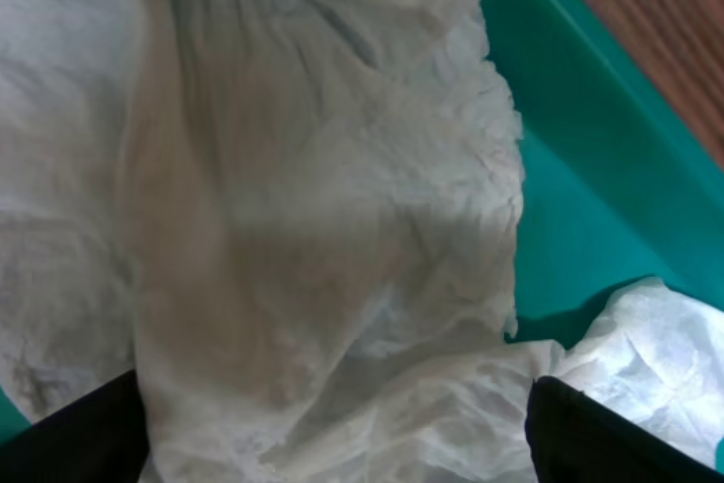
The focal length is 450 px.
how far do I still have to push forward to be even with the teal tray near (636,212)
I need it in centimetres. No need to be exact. 2 cm.
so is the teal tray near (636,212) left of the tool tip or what No.
